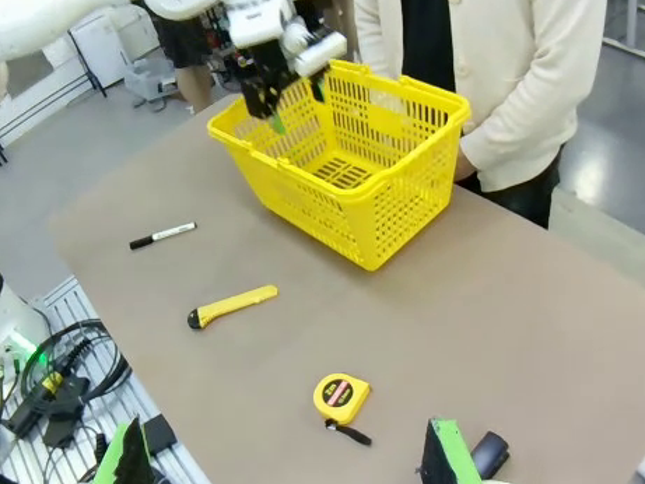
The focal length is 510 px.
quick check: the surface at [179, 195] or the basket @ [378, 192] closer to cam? It's the basket @ [378, 192].
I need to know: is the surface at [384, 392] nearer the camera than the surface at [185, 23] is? yes
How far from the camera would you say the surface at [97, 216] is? Maybe 103.6 centimetres.
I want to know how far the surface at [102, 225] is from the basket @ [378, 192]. Roughly 65.9 centimetres.
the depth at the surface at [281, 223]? Around 87.5 centimetres.
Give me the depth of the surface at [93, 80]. It's about 399.3 centimetres away.
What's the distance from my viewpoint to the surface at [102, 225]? Looks like 100.4 centimetres.
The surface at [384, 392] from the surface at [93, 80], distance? Roughly 428.7 centimetres in a straight line.
